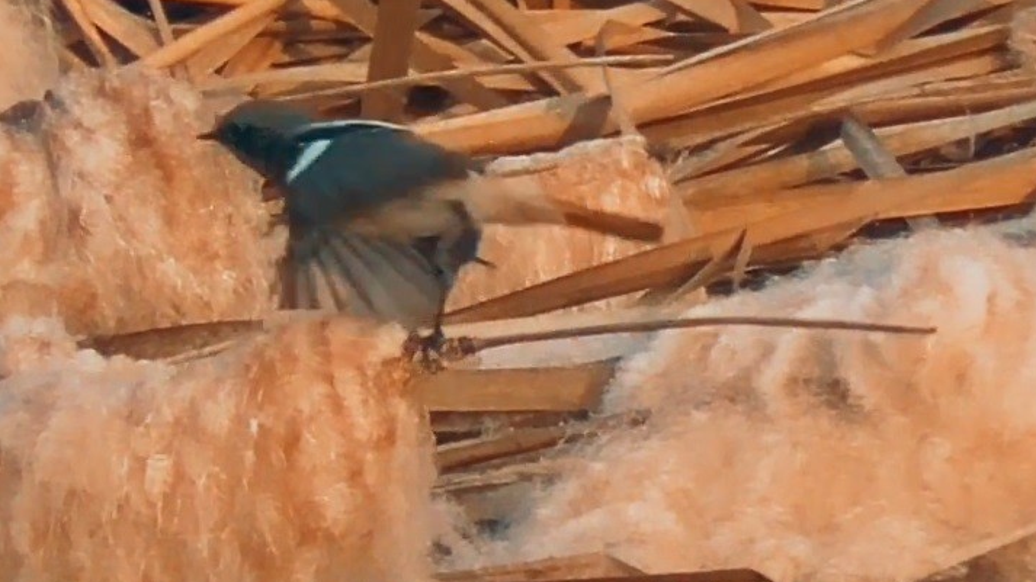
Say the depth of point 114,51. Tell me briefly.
That's 89.3 centimetres.

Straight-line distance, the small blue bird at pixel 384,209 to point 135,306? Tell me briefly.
I'd say 8.4 centimetres.

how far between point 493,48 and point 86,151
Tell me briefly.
Around 21.0 centimetres, point to point.

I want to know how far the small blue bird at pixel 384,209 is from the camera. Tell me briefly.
It's roughly 70.7 centimetres from the lens.

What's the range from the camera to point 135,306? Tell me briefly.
Roughly 73.3 centimetres.

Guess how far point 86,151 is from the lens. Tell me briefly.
73.6 centimetres from the camera.

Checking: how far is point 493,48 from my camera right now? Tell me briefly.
It's about 90.0 centimetres away.

